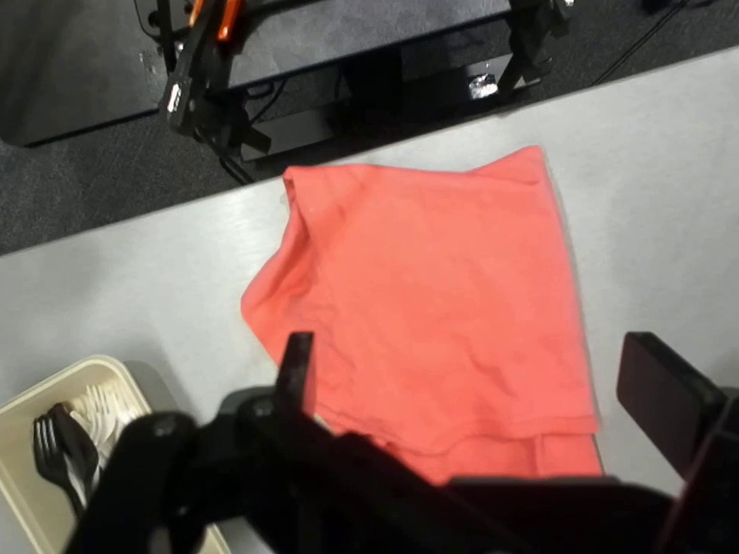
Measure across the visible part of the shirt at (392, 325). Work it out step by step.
Actual size ≈ 25.7 cm
Endpoints: (256, 337), (580, 309)
Size in the image = √((580 - 256)² + (337 - 309)²) = 325 px
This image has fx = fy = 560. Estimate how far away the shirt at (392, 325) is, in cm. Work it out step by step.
Distance = focal length × actual size / size in the image = 560 × 25.7 / 325 = 44.3 cm
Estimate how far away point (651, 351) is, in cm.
14.2
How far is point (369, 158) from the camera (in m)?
0.46
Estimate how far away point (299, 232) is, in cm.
44.3
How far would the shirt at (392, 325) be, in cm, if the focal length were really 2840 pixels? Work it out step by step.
Distance = focal length × actual size / size in the image = 2840 × 25.7 / 325 = 224.6 cm
